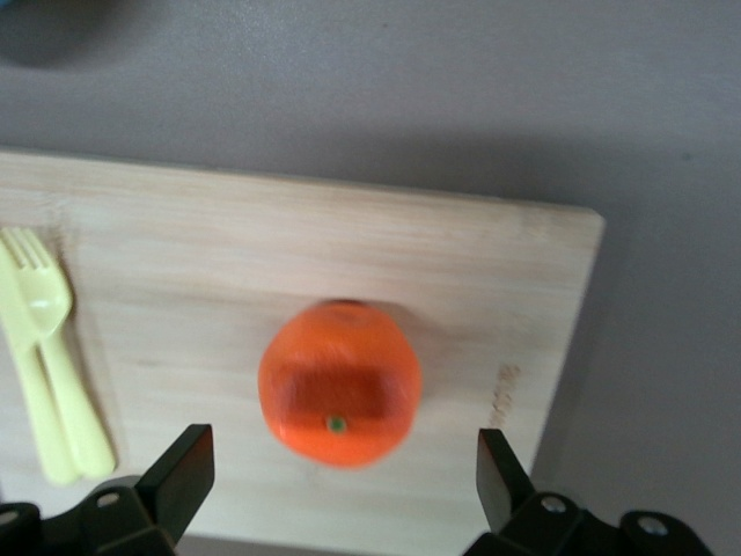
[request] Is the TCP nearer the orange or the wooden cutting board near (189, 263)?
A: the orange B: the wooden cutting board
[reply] A
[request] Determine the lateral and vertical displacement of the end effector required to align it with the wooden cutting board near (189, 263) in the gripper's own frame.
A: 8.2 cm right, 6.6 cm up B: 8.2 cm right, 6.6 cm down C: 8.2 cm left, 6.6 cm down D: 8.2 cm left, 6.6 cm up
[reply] D
